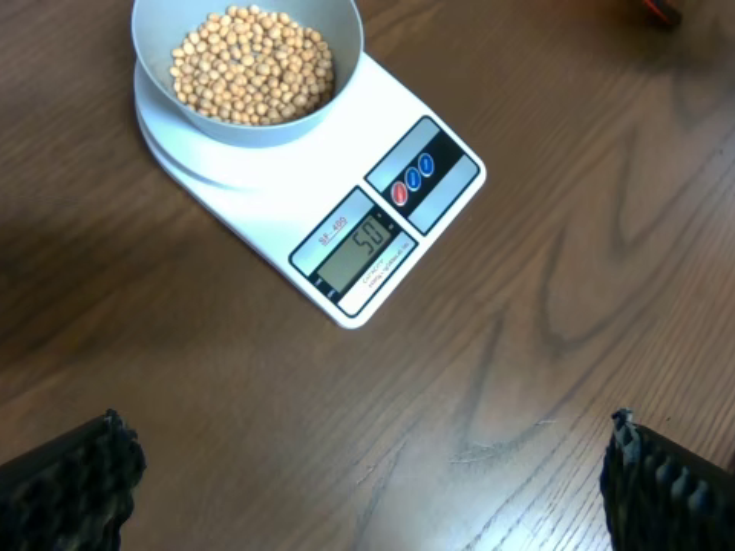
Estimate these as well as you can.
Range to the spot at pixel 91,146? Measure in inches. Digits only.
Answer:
12.6
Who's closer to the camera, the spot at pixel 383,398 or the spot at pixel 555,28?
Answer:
spot at pixel 383,398
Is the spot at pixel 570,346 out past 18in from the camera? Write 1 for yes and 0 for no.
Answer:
0
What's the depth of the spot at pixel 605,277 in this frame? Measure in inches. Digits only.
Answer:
14.1
